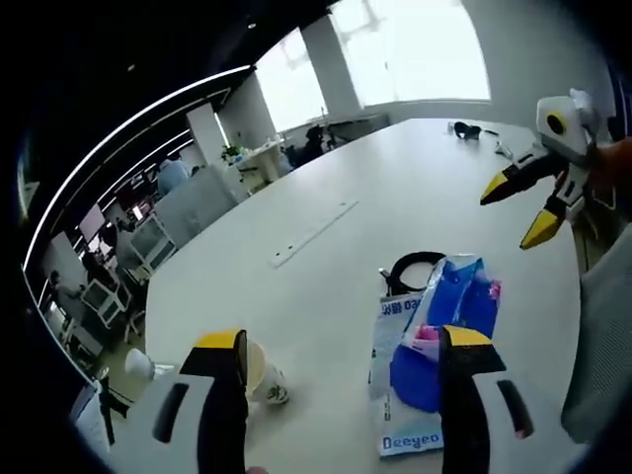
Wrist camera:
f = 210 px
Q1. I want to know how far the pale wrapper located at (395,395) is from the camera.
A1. Roughly 18.1 centimetres

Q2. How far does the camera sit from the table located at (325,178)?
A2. Roughly 80.9 centimetres

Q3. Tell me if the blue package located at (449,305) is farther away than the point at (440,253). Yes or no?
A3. No

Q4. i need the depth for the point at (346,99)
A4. Roughly 243.6 centimetres

